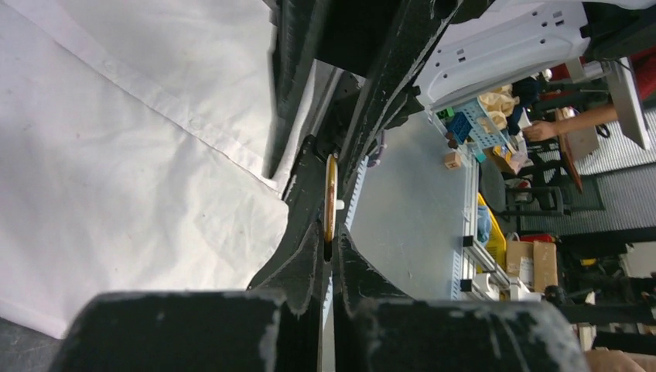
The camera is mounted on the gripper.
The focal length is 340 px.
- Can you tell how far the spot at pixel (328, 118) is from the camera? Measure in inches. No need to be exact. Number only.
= 21
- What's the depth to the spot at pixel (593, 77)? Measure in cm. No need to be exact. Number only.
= 86
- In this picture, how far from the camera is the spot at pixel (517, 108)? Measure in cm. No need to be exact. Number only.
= 96
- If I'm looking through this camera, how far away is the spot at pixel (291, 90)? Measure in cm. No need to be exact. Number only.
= 12
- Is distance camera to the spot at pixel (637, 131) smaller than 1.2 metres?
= Yep.
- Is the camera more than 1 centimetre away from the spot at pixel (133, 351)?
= Yep.
